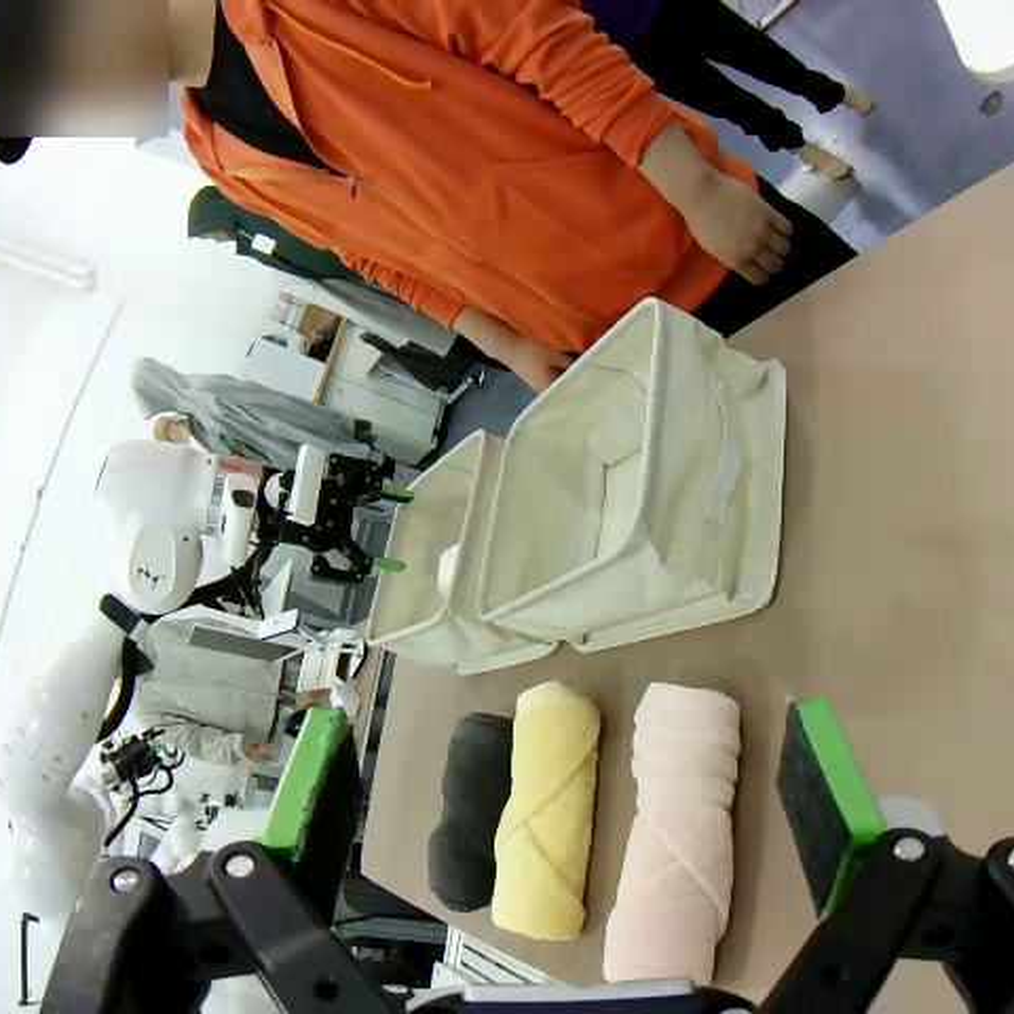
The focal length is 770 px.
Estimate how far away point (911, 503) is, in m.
0.461
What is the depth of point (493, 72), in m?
0.610
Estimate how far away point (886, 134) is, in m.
1.784
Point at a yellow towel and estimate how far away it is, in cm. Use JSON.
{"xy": [543, 843], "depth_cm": 60.6}
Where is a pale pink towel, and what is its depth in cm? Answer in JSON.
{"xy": [670, 917], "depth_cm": 44.7}
